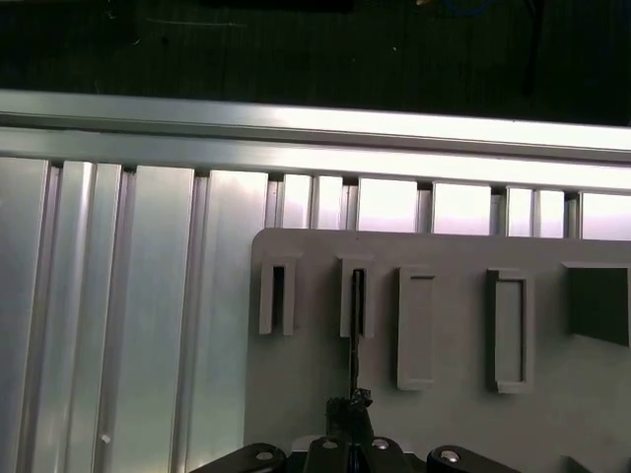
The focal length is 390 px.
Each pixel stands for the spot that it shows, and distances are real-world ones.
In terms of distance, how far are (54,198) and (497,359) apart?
0.786 feet

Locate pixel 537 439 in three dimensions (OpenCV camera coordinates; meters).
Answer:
(0.113, 0.100, 0.195)

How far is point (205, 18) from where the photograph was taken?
1030 millimetres

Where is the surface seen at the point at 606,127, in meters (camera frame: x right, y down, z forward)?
(0.158, -0.062, 0.209)

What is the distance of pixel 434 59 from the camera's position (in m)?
1.034

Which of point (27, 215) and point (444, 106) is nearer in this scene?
point (27, 215)

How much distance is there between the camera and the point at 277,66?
3.359ft

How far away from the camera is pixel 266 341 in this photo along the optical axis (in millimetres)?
197

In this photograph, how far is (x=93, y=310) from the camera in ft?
0.659

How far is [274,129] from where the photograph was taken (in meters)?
0.206

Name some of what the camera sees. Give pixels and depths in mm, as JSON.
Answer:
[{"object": "tray", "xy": [454, 425], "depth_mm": 195}, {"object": "ram", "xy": [354, 336], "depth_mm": 180}]

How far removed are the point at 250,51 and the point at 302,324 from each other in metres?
1.005

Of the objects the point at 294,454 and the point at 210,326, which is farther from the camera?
the point at 210,326

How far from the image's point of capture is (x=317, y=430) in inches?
7.64

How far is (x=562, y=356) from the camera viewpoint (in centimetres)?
19.7

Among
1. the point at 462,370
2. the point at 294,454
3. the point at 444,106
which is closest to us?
the point at 294,454

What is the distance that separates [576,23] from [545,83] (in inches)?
7.50

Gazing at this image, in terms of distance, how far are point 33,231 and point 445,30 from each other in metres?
1.127
